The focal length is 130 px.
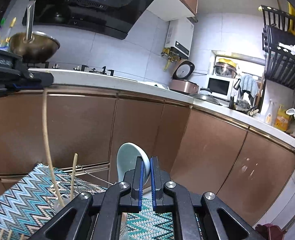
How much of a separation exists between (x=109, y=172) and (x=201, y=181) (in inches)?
26.42

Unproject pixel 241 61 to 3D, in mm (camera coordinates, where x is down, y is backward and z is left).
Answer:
(-712, -1058, -1102)

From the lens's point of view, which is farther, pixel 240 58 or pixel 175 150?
pixel 240 58

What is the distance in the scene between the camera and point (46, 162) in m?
0.349

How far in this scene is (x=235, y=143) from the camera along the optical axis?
2.123 ft

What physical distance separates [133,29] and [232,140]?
1224 millimetres

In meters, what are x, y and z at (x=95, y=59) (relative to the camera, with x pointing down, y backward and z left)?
(-0.485, -0.855, 0.408)

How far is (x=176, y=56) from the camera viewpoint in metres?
1.327

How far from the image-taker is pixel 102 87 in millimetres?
428

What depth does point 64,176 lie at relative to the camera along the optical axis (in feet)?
1.072

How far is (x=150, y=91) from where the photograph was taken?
58.1 centimetres

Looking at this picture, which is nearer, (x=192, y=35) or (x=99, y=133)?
(x=99, y=133)

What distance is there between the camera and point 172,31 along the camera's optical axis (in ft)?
3.723

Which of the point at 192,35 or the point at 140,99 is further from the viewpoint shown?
the point at 192,35

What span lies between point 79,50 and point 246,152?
1337mm

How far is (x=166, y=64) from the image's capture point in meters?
1.355

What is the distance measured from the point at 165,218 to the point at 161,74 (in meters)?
1.340
